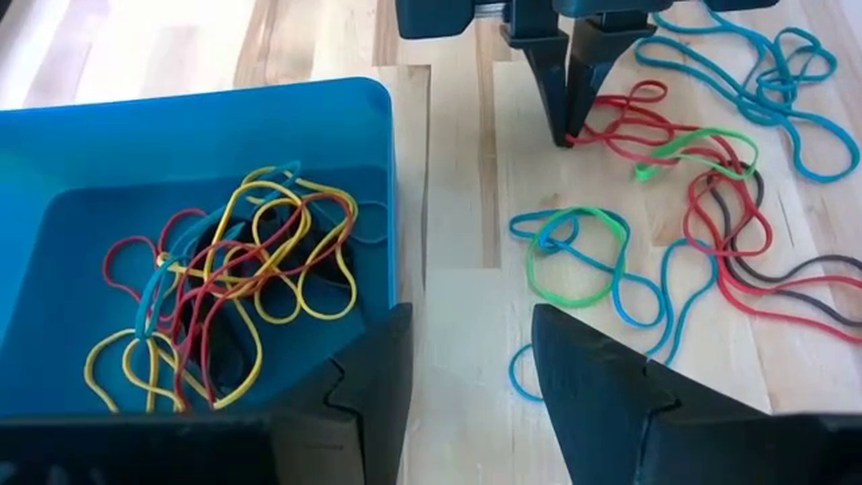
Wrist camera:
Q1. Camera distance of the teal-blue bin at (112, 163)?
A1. 26.4 centimeters, roughly.

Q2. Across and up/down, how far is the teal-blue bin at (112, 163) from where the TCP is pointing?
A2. Move 20.8 centimeters left and 1.3 centimeters up.

